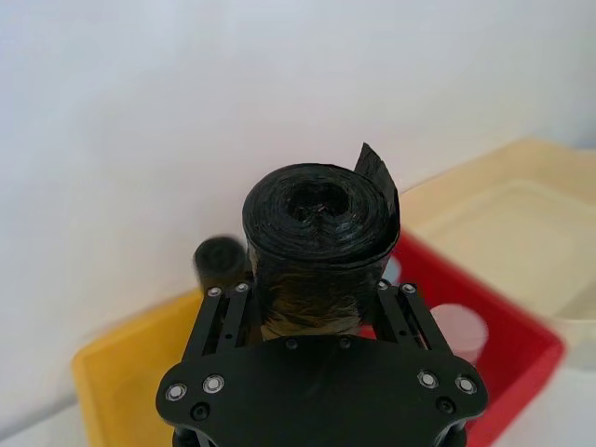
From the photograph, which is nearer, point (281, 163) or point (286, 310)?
point (286, 310)

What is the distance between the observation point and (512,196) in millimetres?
634

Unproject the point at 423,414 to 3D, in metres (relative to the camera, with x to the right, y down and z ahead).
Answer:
(0.032, 0.049, 0.093)

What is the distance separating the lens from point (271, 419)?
0.092 meters

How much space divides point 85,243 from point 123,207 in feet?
0.130

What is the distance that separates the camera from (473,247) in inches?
21.17

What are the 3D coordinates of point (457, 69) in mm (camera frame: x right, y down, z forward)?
(201, -194, 457)

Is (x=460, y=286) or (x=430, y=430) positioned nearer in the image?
(x=430, y=430)

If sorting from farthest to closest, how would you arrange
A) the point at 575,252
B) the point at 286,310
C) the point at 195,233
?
the point at 575,252
the point at 195,233
the point at 286,310

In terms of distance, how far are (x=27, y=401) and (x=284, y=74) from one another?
377 millimetres

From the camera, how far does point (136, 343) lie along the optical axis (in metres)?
0.346

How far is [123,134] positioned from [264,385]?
0.741 feet

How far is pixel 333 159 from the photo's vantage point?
1.337 feet

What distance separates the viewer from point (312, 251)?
113 mm

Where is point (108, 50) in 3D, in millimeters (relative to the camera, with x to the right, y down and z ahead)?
(-122, -112, 234)

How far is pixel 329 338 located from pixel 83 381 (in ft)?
0.929

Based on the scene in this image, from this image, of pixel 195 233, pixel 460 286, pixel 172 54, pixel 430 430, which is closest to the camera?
pixel 430 430

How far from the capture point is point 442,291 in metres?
0.409

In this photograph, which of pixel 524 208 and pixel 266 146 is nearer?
pixel 266 146

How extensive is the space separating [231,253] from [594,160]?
1.966 ft

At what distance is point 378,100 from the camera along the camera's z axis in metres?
0.404

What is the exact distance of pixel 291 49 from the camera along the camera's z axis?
1.032ft

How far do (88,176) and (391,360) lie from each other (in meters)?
0.244
